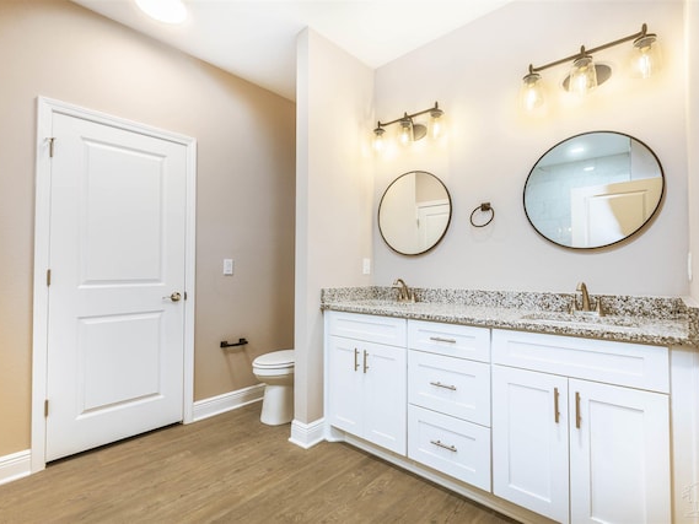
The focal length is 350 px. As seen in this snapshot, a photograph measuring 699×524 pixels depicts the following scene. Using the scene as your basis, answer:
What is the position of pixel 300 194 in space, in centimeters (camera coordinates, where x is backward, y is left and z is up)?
(-233, 32, 45)

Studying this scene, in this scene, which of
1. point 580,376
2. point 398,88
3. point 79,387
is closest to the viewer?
point 580,376

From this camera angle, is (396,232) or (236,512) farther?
(396,232)

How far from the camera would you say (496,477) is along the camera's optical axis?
1549mm

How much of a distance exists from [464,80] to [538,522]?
246 centimetres

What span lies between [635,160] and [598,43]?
2.16 ft

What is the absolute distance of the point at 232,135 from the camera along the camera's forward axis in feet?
9.41

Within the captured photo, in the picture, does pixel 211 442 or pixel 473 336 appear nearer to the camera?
pixel 473 336

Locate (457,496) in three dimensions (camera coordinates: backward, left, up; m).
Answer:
(-1.71, -0.53, -1.15)

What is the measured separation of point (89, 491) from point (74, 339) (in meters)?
0.82

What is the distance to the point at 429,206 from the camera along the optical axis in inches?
96.5

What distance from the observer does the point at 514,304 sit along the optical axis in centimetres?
203

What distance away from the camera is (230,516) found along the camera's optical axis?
159 centimetres

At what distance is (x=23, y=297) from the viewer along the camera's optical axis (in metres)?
1.93

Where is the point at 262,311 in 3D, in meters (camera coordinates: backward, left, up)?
(-3.04, 0.75, -0.42)

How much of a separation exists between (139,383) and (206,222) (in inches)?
46.9

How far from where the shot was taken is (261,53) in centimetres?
261

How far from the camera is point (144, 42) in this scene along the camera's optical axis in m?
2.42

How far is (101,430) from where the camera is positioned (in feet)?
7.15

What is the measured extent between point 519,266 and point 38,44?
2.98m

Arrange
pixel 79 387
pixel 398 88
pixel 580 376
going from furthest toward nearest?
pixel 398 88
pixel 79 387
pixel 580 376

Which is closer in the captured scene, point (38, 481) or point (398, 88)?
point (38, 481)

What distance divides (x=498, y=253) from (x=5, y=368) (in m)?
2.78
